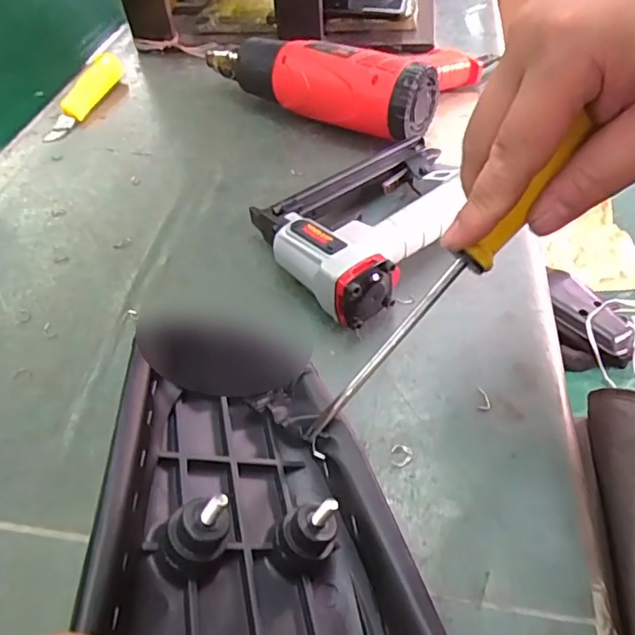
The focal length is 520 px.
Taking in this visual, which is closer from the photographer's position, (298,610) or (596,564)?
(298,610)

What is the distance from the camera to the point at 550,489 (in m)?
0.285

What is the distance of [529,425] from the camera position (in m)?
0.304

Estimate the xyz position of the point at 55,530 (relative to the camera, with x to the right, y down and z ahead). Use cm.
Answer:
(-14.2, 11.6, 28.3)

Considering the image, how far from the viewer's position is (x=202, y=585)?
0.654 ft

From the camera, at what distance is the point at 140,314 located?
38.3 centimetres

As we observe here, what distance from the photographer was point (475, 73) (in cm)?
57.9

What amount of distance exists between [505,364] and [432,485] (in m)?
0.101

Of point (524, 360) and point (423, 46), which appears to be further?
point (423, 46)

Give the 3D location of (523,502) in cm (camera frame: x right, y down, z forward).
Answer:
(11.1, 10.0, 28.1)

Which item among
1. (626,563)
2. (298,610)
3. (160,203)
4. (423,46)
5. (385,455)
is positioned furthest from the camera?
(423,46)

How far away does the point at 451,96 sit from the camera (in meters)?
0.582

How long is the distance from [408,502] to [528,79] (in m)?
0.209

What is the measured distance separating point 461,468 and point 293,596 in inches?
4.75

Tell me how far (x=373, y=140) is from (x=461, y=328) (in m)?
0.252

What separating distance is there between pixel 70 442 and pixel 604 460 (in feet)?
1.210

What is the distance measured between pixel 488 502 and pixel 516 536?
2.1cm

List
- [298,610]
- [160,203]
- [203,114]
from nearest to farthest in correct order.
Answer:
[298,610] < [160,203] < [203,114]

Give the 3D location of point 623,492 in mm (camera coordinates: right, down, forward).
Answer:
(209, 120, 356)

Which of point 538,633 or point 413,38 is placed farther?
point 413,38

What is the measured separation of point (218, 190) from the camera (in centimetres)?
48.2

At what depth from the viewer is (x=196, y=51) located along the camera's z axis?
68.9 cm

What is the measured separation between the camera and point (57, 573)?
0.269 meters
